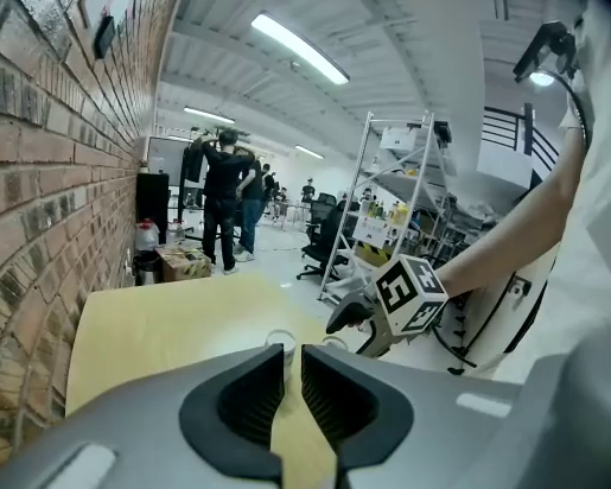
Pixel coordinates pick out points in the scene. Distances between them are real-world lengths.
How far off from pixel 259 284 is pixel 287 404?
41.9 cm

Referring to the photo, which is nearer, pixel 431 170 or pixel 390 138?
pixel 390 138

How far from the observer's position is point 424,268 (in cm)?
21.2

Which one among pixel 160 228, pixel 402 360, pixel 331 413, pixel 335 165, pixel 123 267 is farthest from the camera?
pixel 335 165

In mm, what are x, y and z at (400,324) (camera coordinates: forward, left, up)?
(193, -117, -95)

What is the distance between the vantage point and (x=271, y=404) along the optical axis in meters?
0.08

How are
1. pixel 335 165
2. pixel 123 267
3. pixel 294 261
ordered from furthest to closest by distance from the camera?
pixel 335 165 → pixel 294 261 → pixel 123 267

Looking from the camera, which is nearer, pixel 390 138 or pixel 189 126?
pixel 390 138

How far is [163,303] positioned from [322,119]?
4461 millimetres

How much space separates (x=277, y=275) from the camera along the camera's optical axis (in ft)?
7.51

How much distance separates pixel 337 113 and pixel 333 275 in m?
3.03

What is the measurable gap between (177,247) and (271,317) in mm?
1769

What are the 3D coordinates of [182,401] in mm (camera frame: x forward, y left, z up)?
(41, 43, -56)

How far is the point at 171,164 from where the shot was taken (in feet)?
8.11

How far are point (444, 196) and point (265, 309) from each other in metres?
3.50

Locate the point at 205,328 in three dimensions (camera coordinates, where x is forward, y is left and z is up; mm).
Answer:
(358, 234, -197)

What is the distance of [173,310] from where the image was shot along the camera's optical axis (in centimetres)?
37.2

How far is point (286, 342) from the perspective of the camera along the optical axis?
11.37 inches

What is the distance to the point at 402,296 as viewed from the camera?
0.20 metres

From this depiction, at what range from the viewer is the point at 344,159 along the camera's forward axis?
4.90 metres

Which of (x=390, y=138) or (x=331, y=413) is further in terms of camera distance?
(x=390, y=138)

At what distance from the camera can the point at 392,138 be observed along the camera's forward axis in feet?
4.66

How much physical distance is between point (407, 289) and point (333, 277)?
230.3 cm
